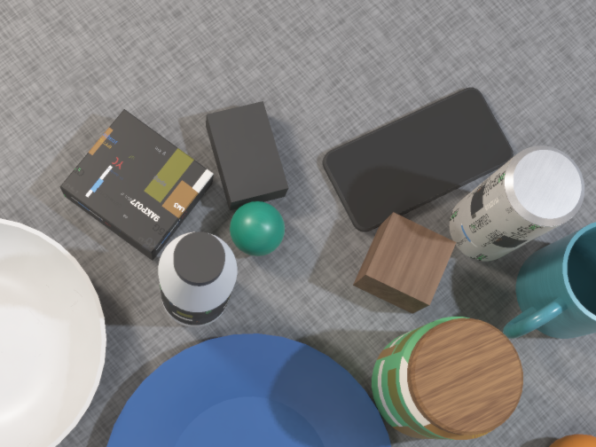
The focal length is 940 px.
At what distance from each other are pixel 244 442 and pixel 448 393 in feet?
0.538

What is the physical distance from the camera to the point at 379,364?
26.22 inches

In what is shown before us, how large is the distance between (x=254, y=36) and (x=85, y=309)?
249 millimetres

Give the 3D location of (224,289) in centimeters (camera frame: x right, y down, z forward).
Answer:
(-4.5, 4.0, 57.5)

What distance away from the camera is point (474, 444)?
0.686 meters

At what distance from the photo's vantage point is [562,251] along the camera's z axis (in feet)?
2.087

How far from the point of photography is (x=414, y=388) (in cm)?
57.5

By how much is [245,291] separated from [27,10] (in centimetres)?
27.1

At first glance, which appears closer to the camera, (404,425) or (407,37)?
(404,425)

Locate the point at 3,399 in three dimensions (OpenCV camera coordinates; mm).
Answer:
(-203, 122, 649)

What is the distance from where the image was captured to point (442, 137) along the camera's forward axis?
0.726 m

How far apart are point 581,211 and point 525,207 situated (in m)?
0.168

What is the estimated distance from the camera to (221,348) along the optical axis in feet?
2.172

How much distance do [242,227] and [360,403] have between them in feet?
0.494

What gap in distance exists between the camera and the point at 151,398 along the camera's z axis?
65.0 centimetres

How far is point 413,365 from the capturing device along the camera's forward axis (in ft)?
1.894

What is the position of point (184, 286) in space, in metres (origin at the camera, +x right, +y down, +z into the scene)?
(-0.067, 0.038, 0.559)

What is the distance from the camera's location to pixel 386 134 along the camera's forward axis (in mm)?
720

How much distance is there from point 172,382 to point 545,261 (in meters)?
0.276
